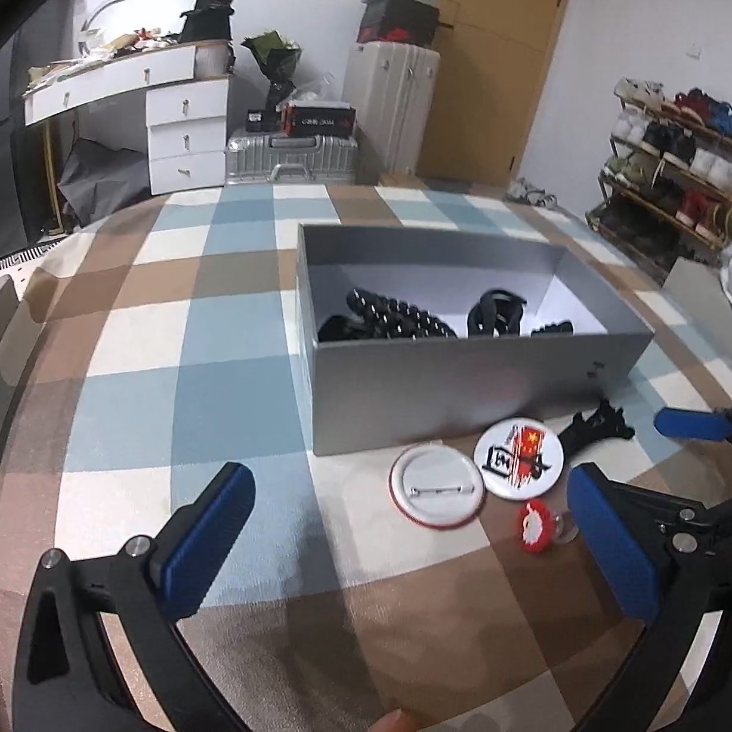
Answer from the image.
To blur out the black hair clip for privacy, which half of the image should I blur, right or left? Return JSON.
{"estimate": "right"}
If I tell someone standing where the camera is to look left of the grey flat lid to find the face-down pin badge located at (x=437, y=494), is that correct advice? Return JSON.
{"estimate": "yes"}
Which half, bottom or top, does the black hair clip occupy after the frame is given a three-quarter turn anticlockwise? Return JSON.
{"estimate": "bottom"}
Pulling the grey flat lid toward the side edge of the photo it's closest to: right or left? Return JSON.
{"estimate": "right"}
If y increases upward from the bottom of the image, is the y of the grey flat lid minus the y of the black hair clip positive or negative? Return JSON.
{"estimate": "positive"}
